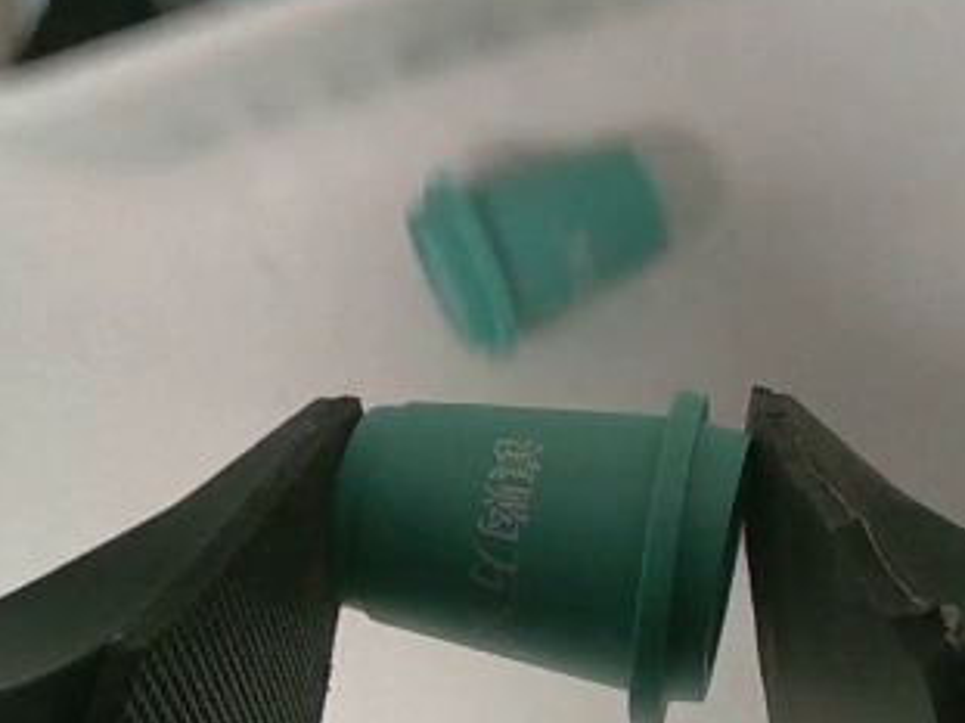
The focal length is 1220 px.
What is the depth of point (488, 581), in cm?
12.4
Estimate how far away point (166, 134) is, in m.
0.229
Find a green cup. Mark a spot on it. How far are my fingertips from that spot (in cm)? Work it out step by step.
Where the fingertips would meet: at (505, 435), depth ≈ 14.9 cm
Green cup: at (553, 541), depth ≈ 12.1 cm
Forward = object depth − fingertip depth = 12.1 − 14.9 = -2.8 cm
Right of the fingertips ≈ 0.6 cm
Down from the fingertips ≈ 0.7 cm
Straight-line distance = √(forward² + right² + down²) = √((-2.8)² + 0.6² + 0.7²) = 2.9 cm
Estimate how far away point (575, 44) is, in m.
0.257
